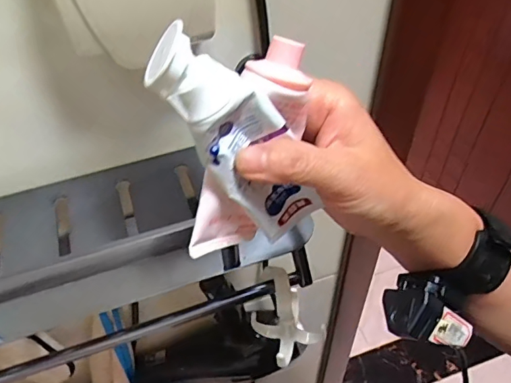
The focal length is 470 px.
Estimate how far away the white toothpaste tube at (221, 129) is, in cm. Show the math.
Endpoints: (166, 28), (306, 215)
True span ~ 11.8 cm
Span in the image = sqrt((306 - 166)**2 + (215 - 28)**2) = 234 px
Depth = focal length * true span / span in the image = 470 * 11.8 / 234 = 23.7 cm
